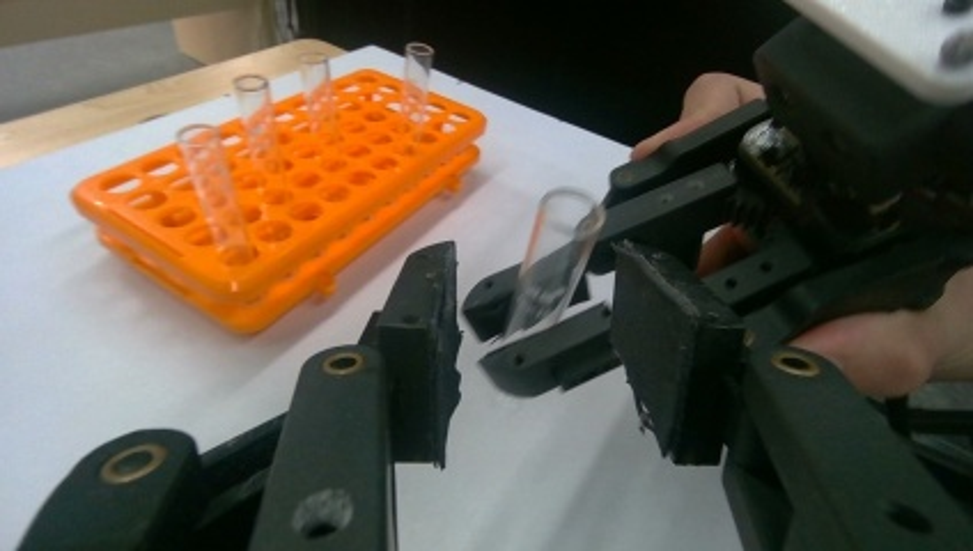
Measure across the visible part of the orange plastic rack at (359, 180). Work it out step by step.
Physical size ≈ 23.7 cm
Opposite edges: (139, 267), (482, 131)
Apparent size = √((482 - 139)² + (267 - 131)²) = 369 px
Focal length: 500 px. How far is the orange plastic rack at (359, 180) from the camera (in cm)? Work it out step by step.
Depth = focal length × physical size / apparent size = 500 × 23.7 / 369 = 32.1 cm
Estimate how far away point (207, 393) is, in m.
0.238
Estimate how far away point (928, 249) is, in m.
0.120
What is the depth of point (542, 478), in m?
0.231
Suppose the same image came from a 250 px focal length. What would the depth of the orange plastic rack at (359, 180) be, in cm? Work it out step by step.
Depth = focal length × physical size / apparent size = 250 × 23.7 / 369 = 16.1 cm
